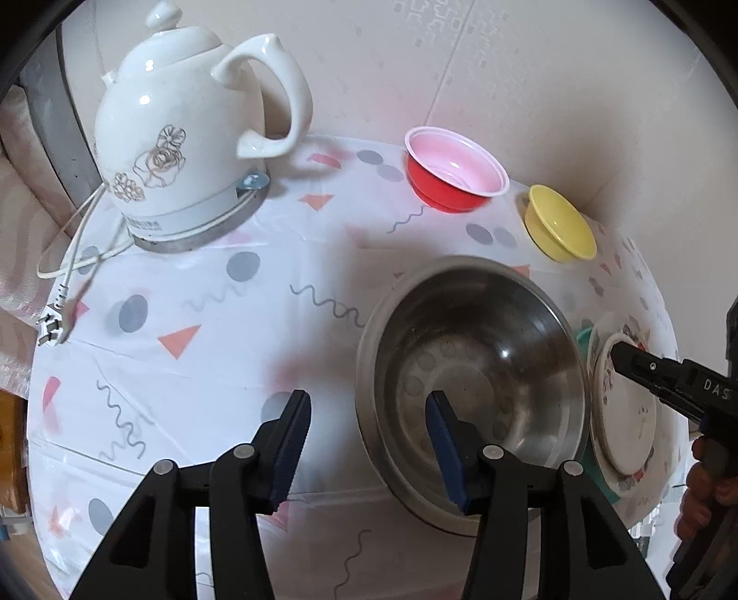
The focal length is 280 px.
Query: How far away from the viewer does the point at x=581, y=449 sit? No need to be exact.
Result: 0.14 m
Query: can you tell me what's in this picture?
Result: a wide-angle view of a table with a patterned cover holding an electric kettle, some bowls and a few plates, with black gripper fingers in the foreground and a hand holding another black device at the right.
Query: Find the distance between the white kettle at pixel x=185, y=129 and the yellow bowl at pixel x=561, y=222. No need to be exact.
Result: 0.43 m
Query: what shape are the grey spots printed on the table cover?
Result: they're round, like dots or ovals.
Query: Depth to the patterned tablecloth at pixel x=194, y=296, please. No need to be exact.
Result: 0.18 m
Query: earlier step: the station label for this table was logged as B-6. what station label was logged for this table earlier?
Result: the station label was logged as B-6.
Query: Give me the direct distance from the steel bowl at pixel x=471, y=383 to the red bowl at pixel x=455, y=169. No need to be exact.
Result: 0.24 m
